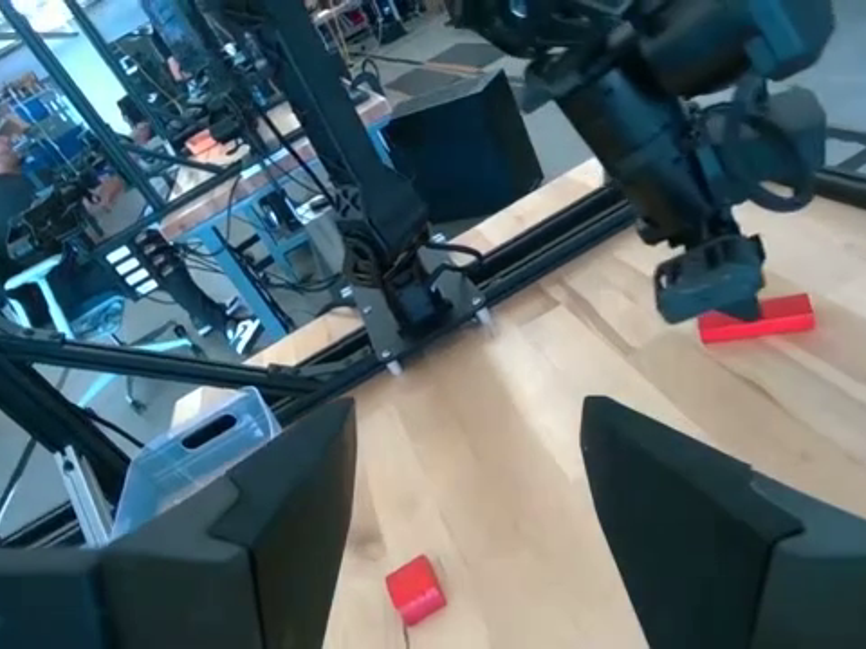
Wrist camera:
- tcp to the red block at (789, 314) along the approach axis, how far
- 301 millimeters
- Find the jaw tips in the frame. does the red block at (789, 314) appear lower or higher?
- Higher
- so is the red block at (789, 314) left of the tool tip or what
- No
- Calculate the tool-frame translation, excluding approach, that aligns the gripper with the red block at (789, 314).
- 254 millimeters to the right, then 89 millimeters down
